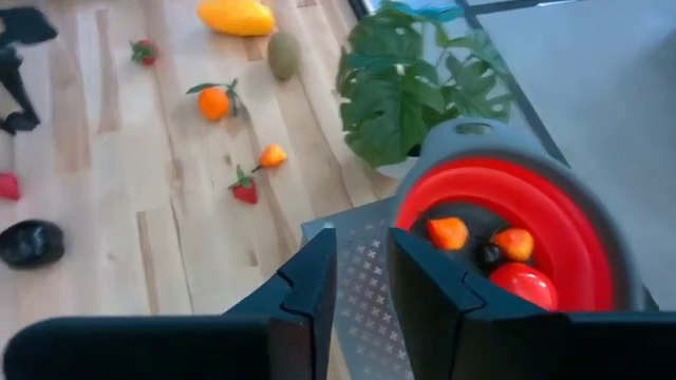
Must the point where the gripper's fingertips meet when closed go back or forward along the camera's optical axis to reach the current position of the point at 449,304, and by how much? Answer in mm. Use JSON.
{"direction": "back", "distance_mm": 46}

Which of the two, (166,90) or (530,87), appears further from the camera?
(530,87)

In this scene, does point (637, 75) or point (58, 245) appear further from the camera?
point (637, 75)

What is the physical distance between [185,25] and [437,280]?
630mm

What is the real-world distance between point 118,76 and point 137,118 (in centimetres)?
8.3

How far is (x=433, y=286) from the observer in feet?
0.227

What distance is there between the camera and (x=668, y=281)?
4.909 ft

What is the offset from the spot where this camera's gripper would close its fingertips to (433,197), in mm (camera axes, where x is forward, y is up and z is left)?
(201, 10, -77)

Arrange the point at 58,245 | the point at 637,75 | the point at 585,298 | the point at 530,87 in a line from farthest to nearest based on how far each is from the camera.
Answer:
the point at 637,75
the point at 530,87
the point at 58,245
the point at 585,298

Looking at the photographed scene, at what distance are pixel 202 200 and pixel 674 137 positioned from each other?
243.7 cm

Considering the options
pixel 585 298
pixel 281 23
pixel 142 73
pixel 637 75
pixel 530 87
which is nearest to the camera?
pixel 585 298

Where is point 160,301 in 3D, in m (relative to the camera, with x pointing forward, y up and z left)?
(0.404, -0.133, 0.208)

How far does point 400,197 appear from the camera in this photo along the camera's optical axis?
0.253 metres

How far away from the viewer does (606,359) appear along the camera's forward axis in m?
0.037

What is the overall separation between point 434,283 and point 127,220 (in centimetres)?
46.3

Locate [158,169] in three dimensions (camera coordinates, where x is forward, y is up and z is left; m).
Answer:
(0.464, 0.026, 0.240)

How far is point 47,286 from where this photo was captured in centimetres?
39.3

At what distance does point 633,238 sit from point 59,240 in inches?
80.80

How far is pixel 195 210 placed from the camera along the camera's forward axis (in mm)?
450

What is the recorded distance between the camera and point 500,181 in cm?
30.9

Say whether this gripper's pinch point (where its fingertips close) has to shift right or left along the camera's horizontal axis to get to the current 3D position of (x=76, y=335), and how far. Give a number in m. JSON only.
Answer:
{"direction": "left", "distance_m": 0.037}

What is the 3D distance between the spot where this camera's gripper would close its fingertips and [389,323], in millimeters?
216

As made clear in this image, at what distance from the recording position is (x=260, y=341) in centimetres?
3.4

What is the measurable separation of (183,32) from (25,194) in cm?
32.5

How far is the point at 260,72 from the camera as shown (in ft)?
1.796

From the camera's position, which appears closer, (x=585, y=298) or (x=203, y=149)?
(x=585, y=298)

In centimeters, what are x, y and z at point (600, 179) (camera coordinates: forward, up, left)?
(166.5, 4.2, -129.3)
